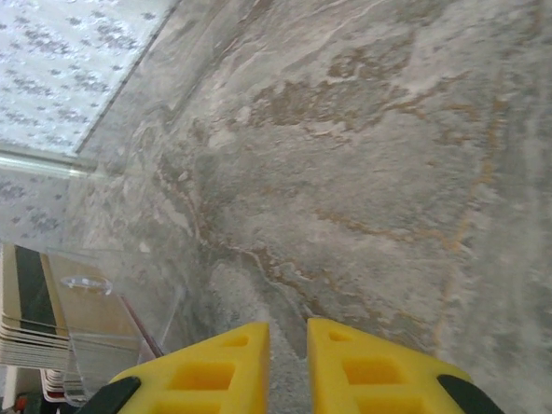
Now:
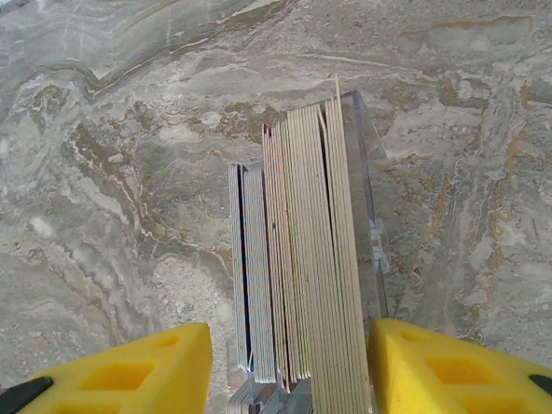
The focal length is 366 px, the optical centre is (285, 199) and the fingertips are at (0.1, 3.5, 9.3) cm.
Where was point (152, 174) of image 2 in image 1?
[205, 184]
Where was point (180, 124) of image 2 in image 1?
[222, 128]
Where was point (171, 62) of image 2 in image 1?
[214, 73]
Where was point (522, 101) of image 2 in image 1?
out of view
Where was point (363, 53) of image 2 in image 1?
out of view
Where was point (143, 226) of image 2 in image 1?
[201, 235]
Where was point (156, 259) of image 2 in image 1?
[211, 267]
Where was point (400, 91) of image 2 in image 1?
[419, 3]
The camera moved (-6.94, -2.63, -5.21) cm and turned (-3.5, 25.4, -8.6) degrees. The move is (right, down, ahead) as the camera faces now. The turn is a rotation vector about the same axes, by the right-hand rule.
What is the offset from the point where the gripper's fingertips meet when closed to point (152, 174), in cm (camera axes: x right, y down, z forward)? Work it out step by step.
Match in image 1: (205, 184)
Lens distortion: small
Without the rotation = (205, 184) rotated by (3.5, -25.4, 8.6) degrees = (8, 126)
Disparity in x = 8 - 152 = -144 px
Pixels from centre = 8 - 285 = -277 px
Depth = (focal length × move right - pixels from centre × move ahead) / disparity = (366 × (-6.94) - (-277) × (-5.21)) / (-144) = (-2540.04 - 1443.17) / (-144) = -3983.21 / (-144) = 27.7 cm
Right of the camera = (x - centre x) × depth / focal length = (152 - 285) × 27.7 / 366 = -10.1 cm
Down from the camera = (y - centre y) × depth / focal length = (174 - 199) × 27.7 / 366 = -1.9 cm
Offset = (right, down, depth) - fingertips = (-10.1, -1.9, 27.7) - (0.1, 3.5, 9.3) = (-10.2, -5.4, 18.4) cm
Would the fingertips close on that exact spot? no
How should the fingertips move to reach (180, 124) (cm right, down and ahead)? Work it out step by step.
Match in image 1: (222, 128)
Lens distortion: small
Without the rotation = (222, 128) rotated by (3.5, -25.4, 8.6) degrees = (42, 63)
Disparity in x = 42 - 180 = -138 px
Pixels from centre = 42 - 285 = -243 px
Depth = (focal length × move right - pixels from centre × move ahead) / disparity = (366 × (-6.94) - (-243) × (-5.21)) / (-138) = (-2540.04 - 1266.03) / (-138) = -3806.07 / (-138) = 27.6 cm
Right of the camera = (x - centre x) × depth / focal length = (180 - 285) × 27.6 / 366 = -7.9 cm
Down from the camera = (y - centre y) × depth / focal length = (124 - 199) × 27.6 / 366 = -5.7 cm
Offset = (right, down, depth) - fingertips = (-7.9, -5.7, 27.6) - (0.1, 3.5, 9.3) = (-8.0, -9.2, 18.3) cm
Would the fingertips close on that exact spot? no
